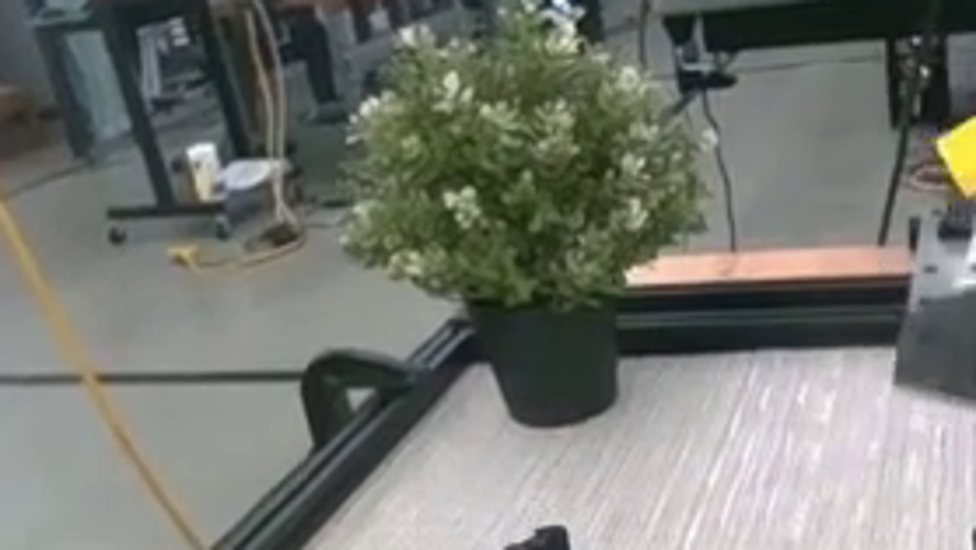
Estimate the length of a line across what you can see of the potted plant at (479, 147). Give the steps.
Physical size ~ 16.1 cm
Edge pixels: (393, 61), (621, 289)
Size in the image = sqrt((621 - 393)**2 + (289 - 61)**2) = 322 px
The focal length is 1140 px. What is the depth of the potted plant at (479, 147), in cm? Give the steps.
Depth = focal length * physical size / size in the image = 1140 * 16.1 / 322 = 57.0 cm
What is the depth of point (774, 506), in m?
0.524
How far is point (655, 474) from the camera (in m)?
0.564
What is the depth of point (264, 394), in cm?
290.2
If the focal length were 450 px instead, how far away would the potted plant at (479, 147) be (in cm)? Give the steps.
Depth = focal length * physical size / size in the image = 450 * 16.1 / 322 = 22.5 cm
